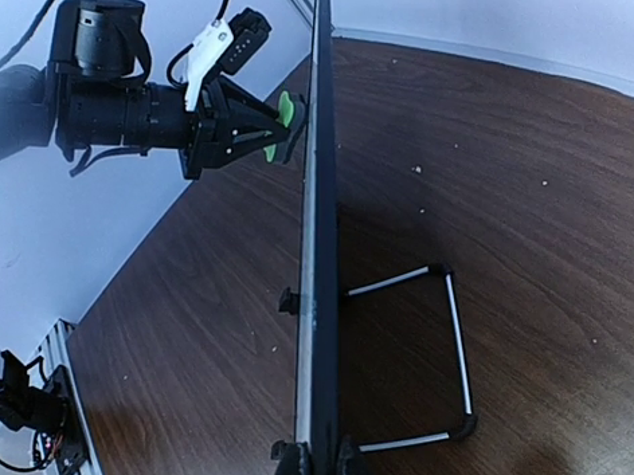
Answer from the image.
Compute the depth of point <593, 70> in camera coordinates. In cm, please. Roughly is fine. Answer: around 41 cm
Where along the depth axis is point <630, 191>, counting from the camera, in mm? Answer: around 327 mm
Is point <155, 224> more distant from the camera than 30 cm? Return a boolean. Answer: true
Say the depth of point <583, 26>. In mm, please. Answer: around 371 mm
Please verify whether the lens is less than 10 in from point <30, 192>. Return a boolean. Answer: false
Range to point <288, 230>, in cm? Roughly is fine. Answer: around 53 cm
